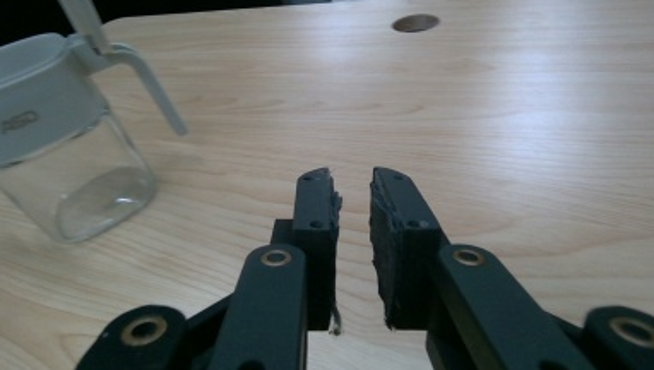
How far from point (213, 21) is the jar at (52, 146), in m? Approx. 0.406 metres
How far from point (451, 143) is point (146, 264), in m? Approx. 0.201 metres
How far from point (536, 125) is point (214, 232), in m? Approx. 0.215 metres
How far from point (356, 69) is point (493, 139), in m? Approx. 0.152 metres
Tell me the distance between the camera and the jar at (52, 146). I need it in m. Approx. 0.190 metres
What is the distance between the camera and point (493, 139), in m? Approx. 0.239 metres
What's the camera depth reading for point (356, 69), in m? Approx. 0.343 metres
Estimate the extra distance from the camera to point (213, 21) compared with point (536, 125). I need it in m. Approx. 0.290 metres
